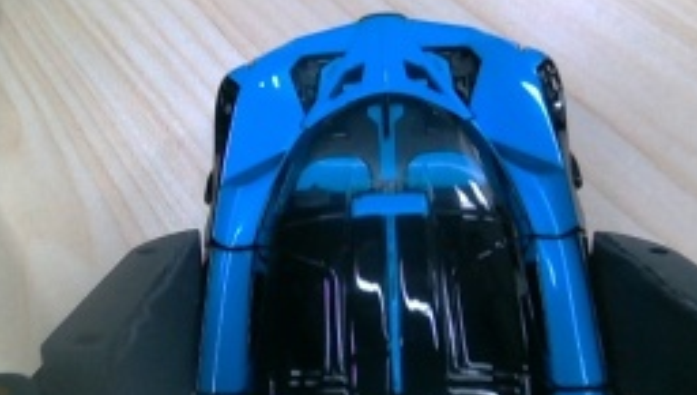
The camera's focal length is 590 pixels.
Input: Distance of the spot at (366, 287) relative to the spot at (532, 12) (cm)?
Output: 11
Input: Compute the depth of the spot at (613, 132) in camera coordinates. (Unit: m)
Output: 0.13
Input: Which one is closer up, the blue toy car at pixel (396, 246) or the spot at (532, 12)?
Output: blue toy car at pixel (396, 246)
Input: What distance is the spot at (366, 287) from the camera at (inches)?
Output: 3
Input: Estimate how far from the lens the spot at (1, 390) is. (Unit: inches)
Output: 2
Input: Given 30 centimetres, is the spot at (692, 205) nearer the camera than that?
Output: Yep.
